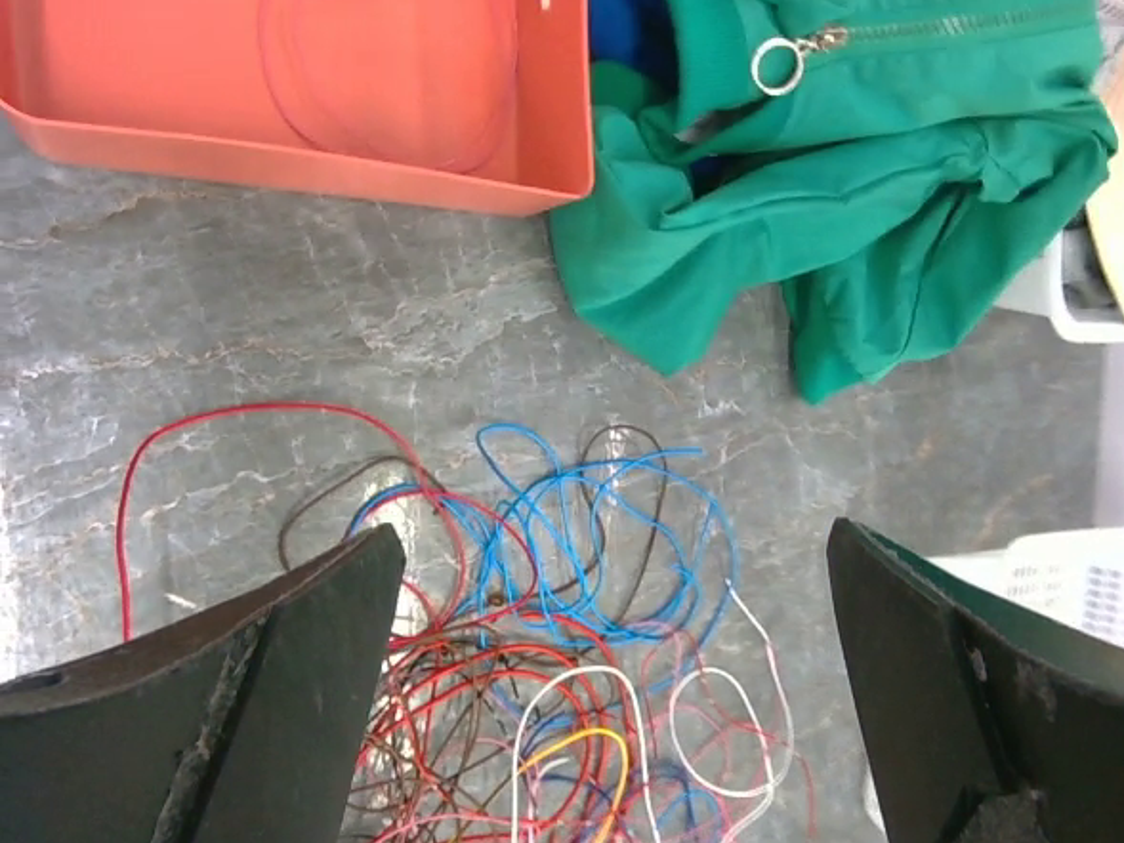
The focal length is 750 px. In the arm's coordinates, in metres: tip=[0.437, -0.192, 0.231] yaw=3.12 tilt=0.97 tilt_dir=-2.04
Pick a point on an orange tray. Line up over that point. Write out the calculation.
Orange tray: pixel (121, 79)
Spot straight below the gripper: (360, 474)
Error right in the image ≈ -0.086 m
Error up in the image ≈ 0.152 m
Image right, in the arm's axes = (cos(yaw), sin(yaw)) = (cos(3.12), sin(3.12)) = (-1.000, 0.022)
Image up, in the arm's axes = (-sin(yaw), cos(yaw)) = (-0.022, -1.000)
Move = error right × image right + error up × image up = -0.086 × (-1.000, 0.022) + 0.152 × (-0.022, -1.000) = (0.083, -0.154) m
New position = tip + move = (0.437, -0.192) + (0.083, -0.154) = (0.520, -0.346) m
Length of the move = √(0.083² + (-0.154)²) = 0.175 m
Lined up to begin with (within 0.02 m)? 0.175 ≥ 0.02, so no
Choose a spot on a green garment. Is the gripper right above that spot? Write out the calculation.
Green garment: pixel (936, 145)
Spot straight below the gripper: (360, 474)
Error right in the image ≈ 0.242 m
Error up in the image ≈ 0.153 m
Image right, in the arm's axes = (cos(yaw), sin(yaw)) = (cos(3.12), sin(3.12)) = (-1.000, 0.022)
Image up, in the arm's axes = (-sin(yaw), cos(yaw)) = (-0.022, -1.000)
Move = error right × image right + error up × image up = 0.242 × (-1.000, 0.022) + 0.153 × (-0.022, -1.000) = (-0.245, -0.148) m
New position = tip + move = (0.437, -0.192) + (-0.245, -0.148) = (0.192, -0.340) m
Length of the move = √((-0.245)² + (-0.148)²) = 0.286 m
Lined up (within 0.02 m)? 0.286 ≥ 0.02, so no
